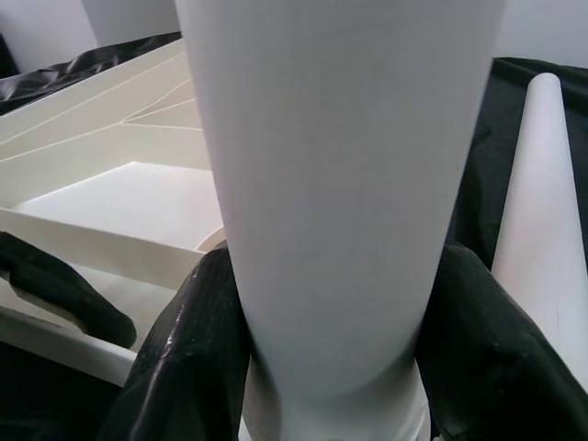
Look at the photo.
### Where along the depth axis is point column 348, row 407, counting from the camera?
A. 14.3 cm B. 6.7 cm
B

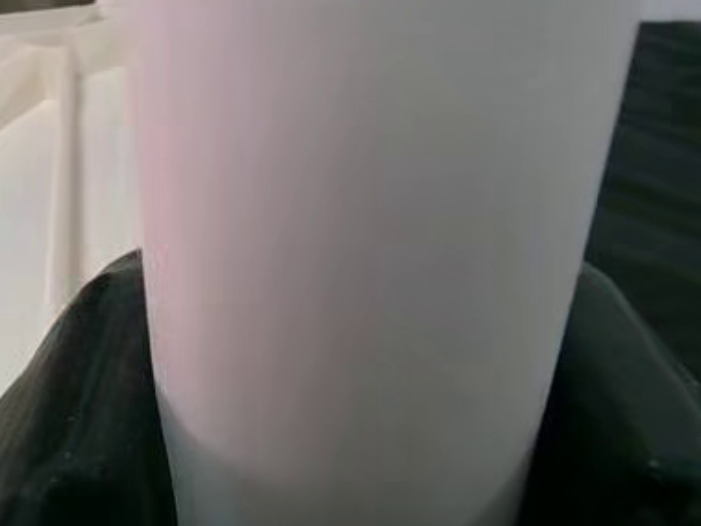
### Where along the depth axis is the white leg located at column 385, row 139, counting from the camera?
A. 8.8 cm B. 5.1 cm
B

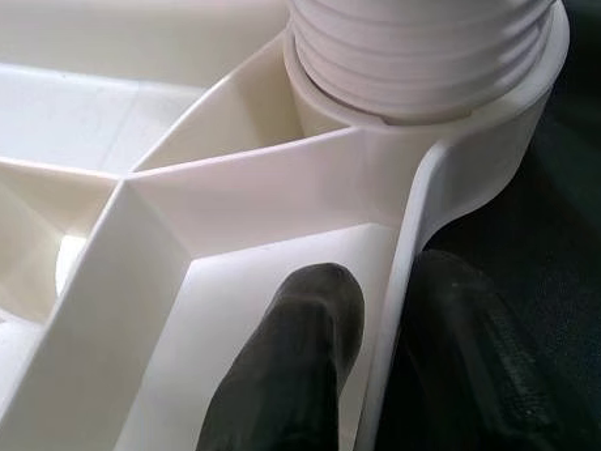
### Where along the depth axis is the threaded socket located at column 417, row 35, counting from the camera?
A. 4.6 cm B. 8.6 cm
B

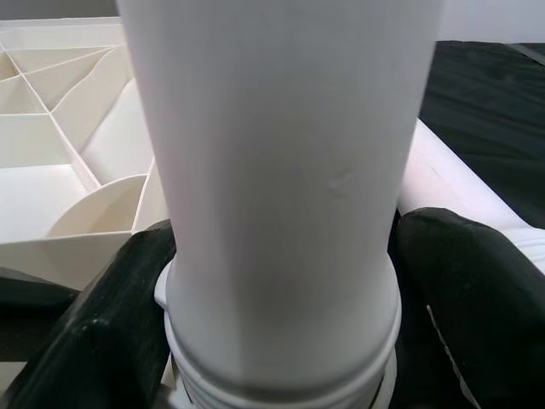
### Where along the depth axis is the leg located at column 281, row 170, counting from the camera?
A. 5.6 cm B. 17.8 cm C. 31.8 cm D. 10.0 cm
A

